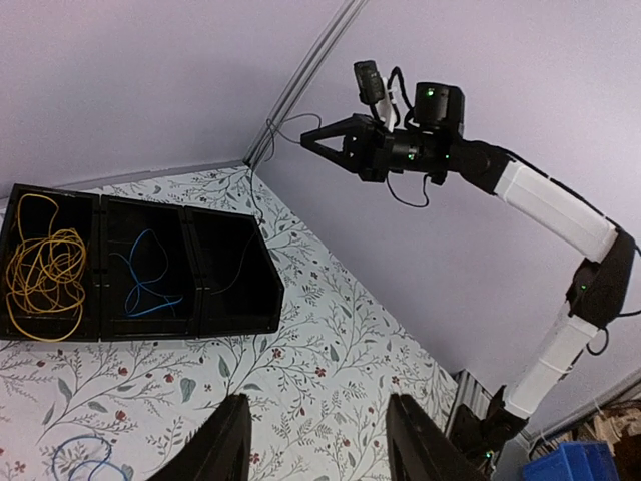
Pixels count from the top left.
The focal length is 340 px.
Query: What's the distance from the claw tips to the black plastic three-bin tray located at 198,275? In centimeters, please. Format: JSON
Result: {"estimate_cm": 32.9}
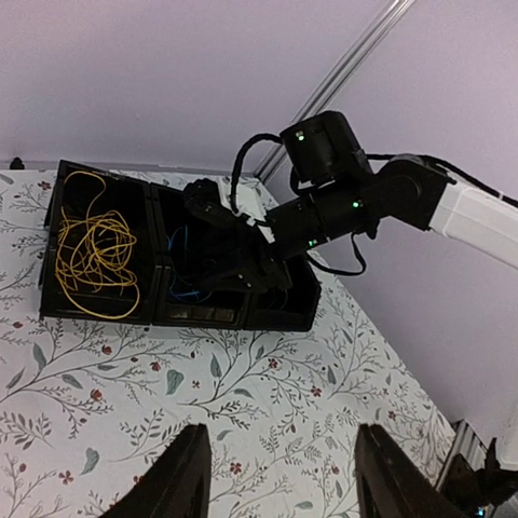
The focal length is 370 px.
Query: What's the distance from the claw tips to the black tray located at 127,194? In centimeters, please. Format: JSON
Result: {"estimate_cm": 41.5}
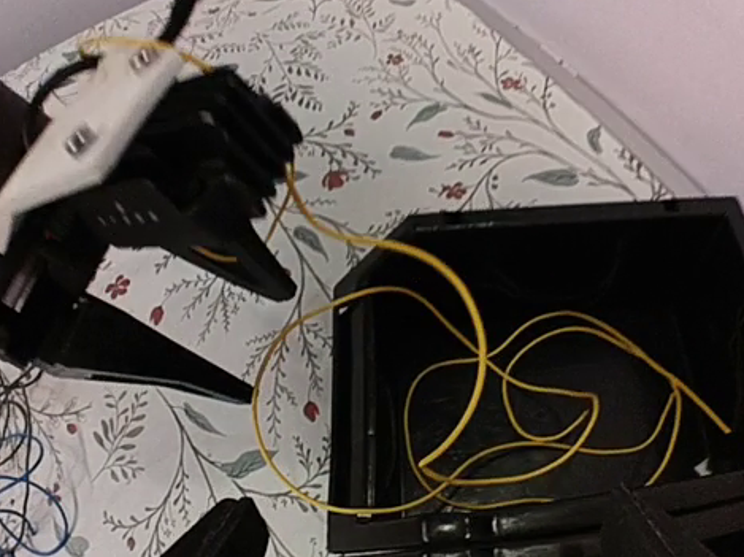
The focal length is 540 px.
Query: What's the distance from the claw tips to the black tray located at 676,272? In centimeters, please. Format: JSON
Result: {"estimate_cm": 18.5}
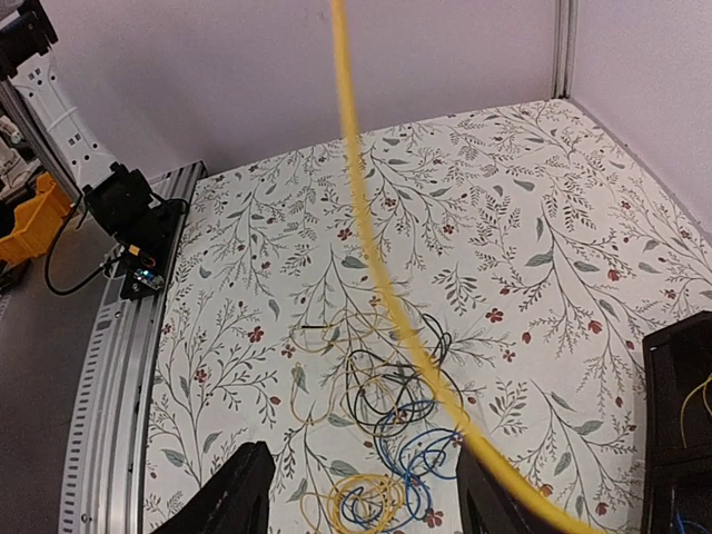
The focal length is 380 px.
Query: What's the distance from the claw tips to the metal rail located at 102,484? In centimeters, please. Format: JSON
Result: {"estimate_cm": 39.2}
